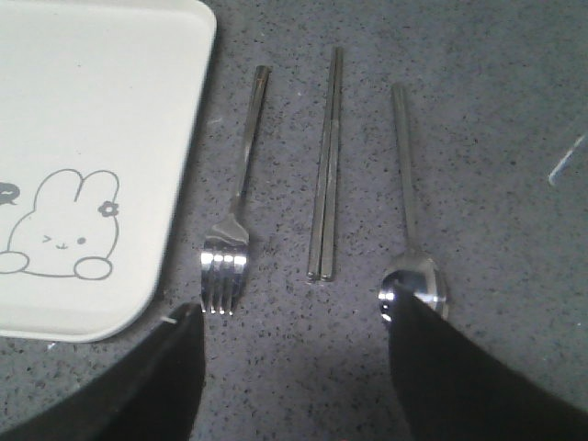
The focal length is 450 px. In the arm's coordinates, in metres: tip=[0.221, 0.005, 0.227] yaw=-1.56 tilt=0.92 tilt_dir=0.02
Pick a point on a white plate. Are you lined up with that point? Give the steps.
White plate: pixel (103, 75)
Going straight down, the gripper lands at: (308, 409)
Offset right in the image: about -0.140 m
Offset up in the image: about 0.222 m
Image right, in the arm's axes = (cos(yaw), sin(yaw)) = (cos(-1.56), sin(-1.56)) = (0.011, -1.000)
Image up, in the arm's axes = (-sin(yaw), cos(yaw)) = (1.000, 0.011)
Move = offset right * image right + offset up * image up = -0.140 * (0.011, -1.000) + 0.222 * (1.000, 0.011) = (0.220, 0.142) m
Target = tip + move = (0.221, 0.005) + (0.220, 0.142) = (0.441, 0.147) m
Length of the move = sqrt(0.220^2 + 0.142^2) = 0.262 m
Lined up (within 0.02 m)? 0.262 >= 0.02, so no
